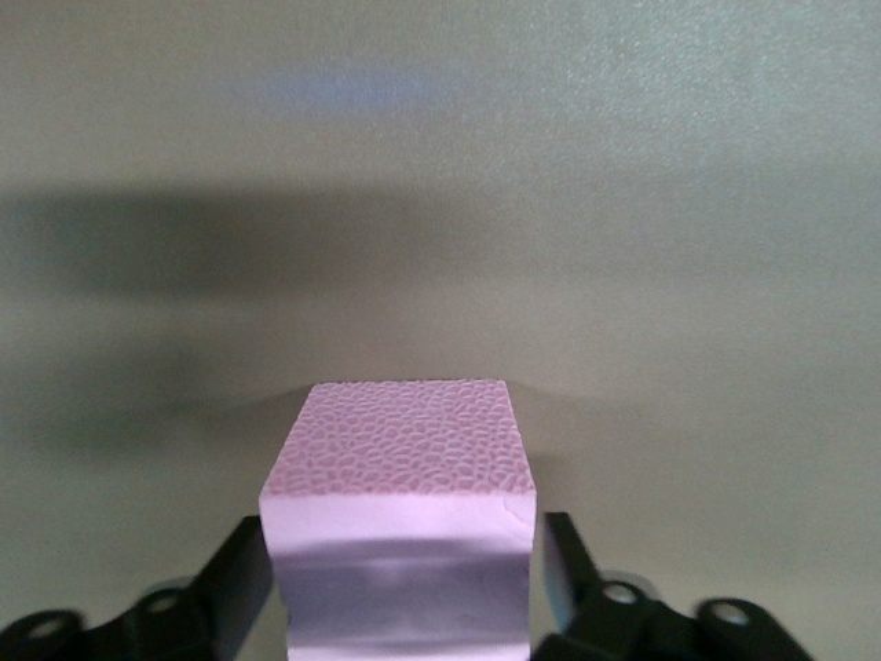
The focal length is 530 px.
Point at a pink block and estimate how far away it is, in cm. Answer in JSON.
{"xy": [399, 495], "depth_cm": 11.3}
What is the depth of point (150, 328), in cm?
16.0
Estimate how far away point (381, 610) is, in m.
0.122
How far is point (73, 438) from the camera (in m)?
0.172
